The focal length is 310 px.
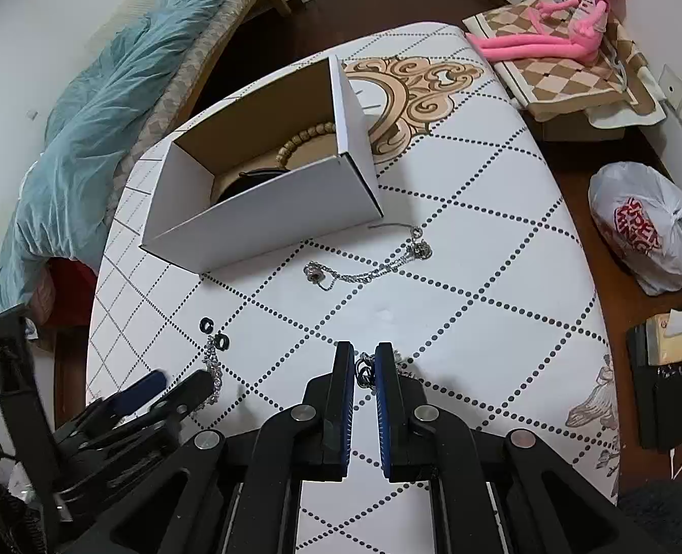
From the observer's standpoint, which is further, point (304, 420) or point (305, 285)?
point (305, 285)

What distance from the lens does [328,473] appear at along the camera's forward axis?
6.3cm

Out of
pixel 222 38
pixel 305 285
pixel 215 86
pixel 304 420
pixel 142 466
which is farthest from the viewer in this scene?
pixel 215 86

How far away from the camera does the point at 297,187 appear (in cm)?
17.7

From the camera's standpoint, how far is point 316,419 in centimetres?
7.4

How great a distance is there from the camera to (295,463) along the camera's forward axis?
62 mm

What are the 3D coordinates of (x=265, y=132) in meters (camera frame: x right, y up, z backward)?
(-0.073, 0.136, -0.269)

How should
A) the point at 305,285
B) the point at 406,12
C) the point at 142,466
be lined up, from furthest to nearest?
the point at 406,12, the point at 305,285, the point at 142,466

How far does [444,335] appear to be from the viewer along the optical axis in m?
0.174

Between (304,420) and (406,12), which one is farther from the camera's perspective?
(406,12)

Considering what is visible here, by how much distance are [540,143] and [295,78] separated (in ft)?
2.274

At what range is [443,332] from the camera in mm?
174

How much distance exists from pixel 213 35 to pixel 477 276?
113.1 cm

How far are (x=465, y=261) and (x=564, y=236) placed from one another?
6.8 cm

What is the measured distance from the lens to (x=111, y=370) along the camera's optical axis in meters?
0.301

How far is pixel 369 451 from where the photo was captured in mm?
167

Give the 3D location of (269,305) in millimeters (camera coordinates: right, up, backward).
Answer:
(-53, -21, -231)

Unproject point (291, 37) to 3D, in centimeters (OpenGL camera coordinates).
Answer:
(-31.2, 135.8, -138.8)

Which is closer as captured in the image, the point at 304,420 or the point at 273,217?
the point at 304,420

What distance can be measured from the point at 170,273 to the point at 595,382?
0.371m

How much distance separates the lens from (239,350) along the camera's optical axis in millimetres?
229

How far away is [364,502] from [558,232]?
0.682 feet

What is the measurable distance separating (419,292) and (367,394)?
2.78 inches
